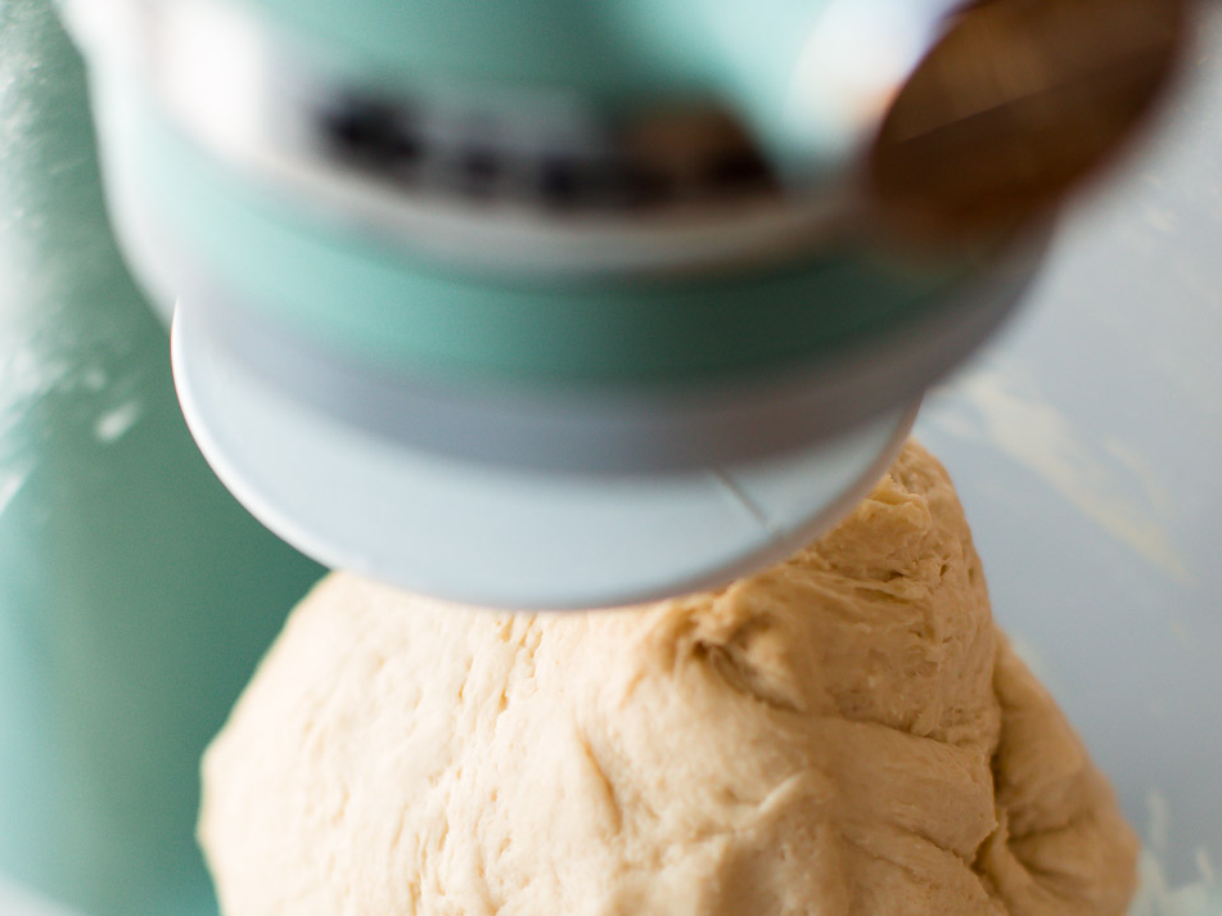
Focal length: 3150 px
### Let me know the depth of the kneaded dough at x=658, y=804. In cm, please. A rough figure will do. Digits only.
54

